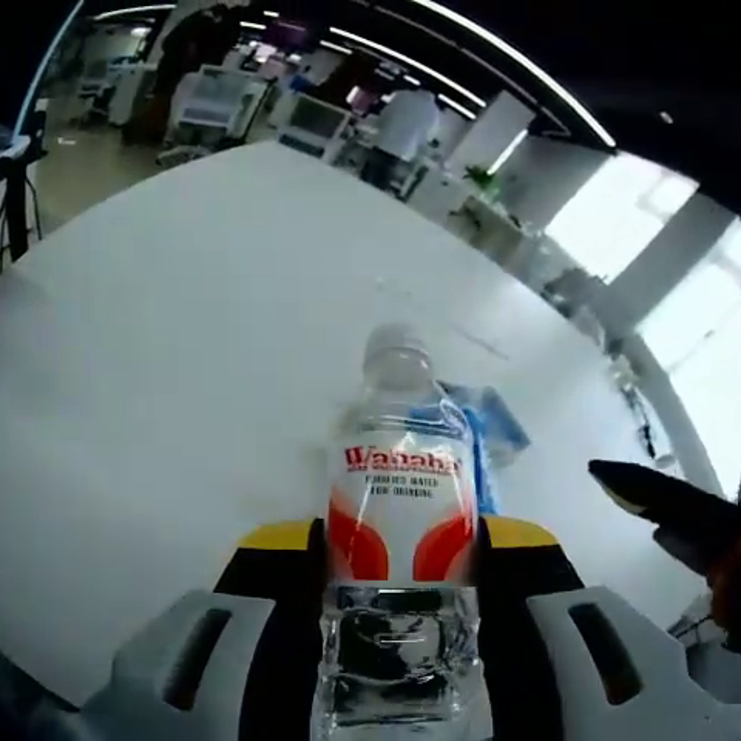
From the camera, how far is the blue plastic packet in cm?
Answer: About 39.5 cm.
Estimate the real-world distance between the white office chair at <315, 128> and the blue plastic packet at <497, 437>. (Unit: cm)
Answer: About 244.1 cm.
